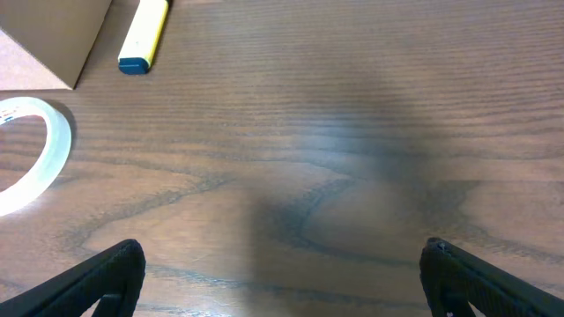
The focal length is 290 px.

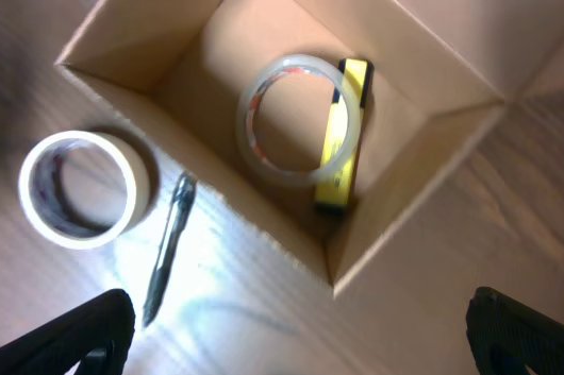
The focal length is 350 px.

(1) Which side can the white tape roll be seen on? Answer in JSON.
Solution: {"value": "left"}
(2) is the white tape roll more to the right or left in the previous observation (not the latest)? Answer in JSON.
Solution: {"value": "left"}
